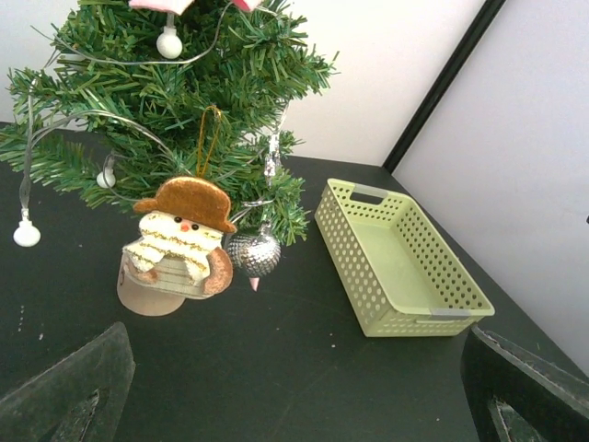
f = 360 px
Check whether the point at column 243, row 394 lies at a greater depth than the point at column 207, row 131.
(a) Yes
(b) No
a
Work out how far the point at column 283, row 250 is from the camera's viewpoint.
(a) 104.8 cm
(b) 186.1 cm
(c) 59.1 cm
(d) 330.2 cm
c
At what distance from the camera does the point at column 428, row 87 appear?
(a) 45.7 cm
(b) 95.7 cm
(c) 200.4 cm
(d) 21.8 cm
b
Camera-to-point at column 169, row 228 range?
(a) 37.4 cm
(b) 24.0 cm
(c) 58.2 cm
b
